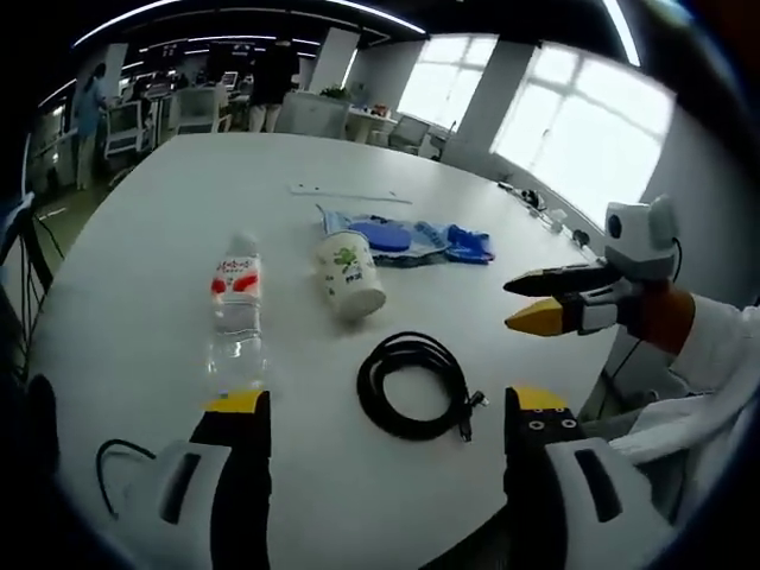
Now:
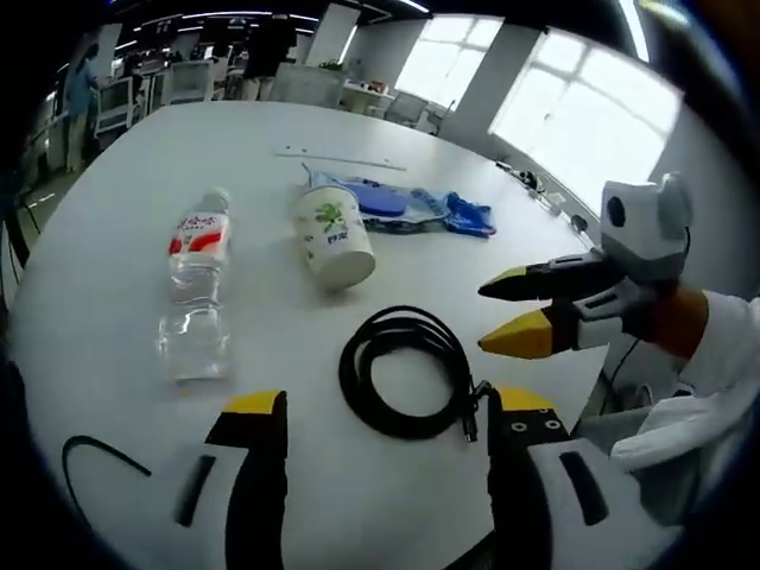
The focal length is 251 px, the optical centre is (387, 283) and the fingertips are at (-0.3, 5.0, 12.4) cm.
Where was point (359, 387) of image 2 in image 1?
[374, 398]
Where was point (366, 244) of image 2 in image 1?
[377, 282]
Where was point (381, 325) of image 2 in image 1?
[391, 348]
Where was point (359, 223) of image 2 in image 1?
[371, 265]
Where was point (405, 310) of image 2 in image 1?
[411, 335]
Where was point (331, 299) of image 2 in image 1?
[350, 328]
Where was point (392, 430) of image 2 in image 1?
[401, 433]
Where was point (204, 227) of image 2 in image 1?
[243, 270]
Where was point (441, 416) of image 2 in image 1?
[441, 420]
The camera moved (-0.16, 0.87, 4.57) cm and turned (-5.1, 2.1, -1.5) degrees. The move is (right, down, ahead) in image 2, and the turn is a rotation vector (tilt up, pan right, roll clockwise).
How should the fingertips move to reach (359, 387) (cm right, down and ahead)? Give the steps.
In image 1: (374, 398)
Lens distortion: too large to triangulate
Estimated depth ≈ 16.4 cm
Right of the camera ≈ -2.0 cm
Down from the camera ≈ 7.3 cm
From the fingertips = (right, down, depth) - fingertips = (-2.0, 7.3, 16.4) - (-0.3, 5.0, 12.4) = (-1.7, 2.3, 4.0) cm
Would the fingertips close on that exact spot? no
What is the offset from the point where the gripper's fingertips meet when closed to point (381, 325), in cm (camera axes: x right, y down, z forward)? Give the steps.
In image 1: (391, 348)
Lens distortion: small
Without the rotation = (391, 348) rotated by (5.1, -2.1, 1.5) degrees = (380, 325)
Parallax in x = 380 - 381 = -1 px, too small to triangulate
Estimated depth ≈ 20.8 cm
Right of the camera = (x - centre x) * depth / focal length = (381 - 387) * 20.8 / 251 = -0.5 cm
Down from the camera = (y - centre y) * depth / focal length = (325 - 283) * 20.8 / 251 = 3.5 cm
From the fingertips = (right, down, depth) - fingertips = (-0.5, 3.5, 20.8) - (-0.3, 5.0, 12.4) = (-0.2, -1.5, 8.4) cm
Would the fingertips close on that exact spot? no
